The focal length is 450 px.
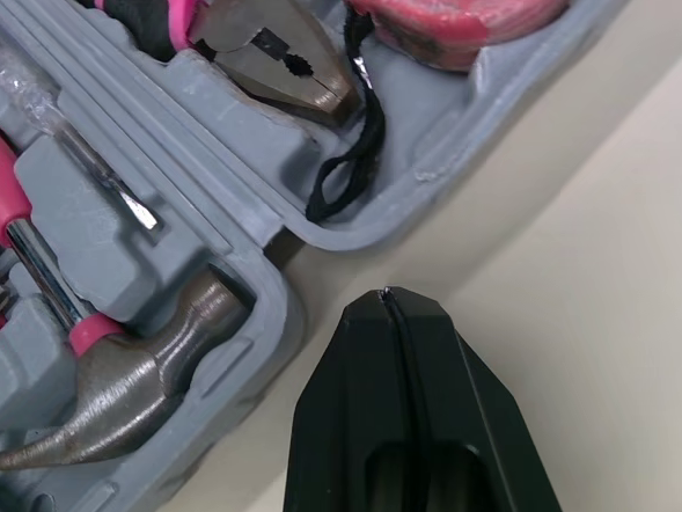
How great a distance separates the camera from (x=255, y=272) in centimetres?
10.1

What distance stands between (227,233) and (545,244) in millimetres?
74

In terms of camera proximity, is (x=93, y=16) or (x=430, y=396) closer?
(x=430, y=396)

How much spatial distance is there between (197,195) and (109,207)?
0.095 feet

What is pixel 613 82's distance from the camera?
0.362 ft

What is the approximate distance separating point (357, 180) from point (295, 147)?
0.057ft

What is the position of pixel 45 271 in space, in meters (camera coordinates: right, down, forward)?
(-0.082, 0.004, 0.124)

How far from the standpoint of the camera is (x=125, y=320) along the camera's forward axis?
0.115 m

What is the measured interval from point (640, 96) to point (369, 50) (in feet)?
0.224

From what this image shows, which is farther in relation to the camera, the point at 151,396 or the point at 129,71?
the point at 129,71

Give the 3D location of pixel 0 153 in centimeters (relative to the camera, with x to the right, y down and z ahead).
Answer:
(-10.8, -3.3, 14.2)

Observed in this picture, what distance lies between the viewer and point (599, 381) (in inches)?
3.71

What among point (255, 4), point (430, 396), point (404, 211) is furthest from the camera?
point (255, 4)

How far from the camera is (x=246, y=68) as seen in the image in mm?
122

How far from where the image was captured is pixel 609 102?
0.359 ft

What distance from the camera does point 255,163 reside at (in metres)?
0.113

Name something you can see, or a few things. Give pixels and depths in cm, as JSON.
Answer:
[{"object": "pink tape measure", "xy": [454, 11], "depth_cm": 10.1}]

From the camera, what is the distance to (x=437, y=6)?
103 millimetres
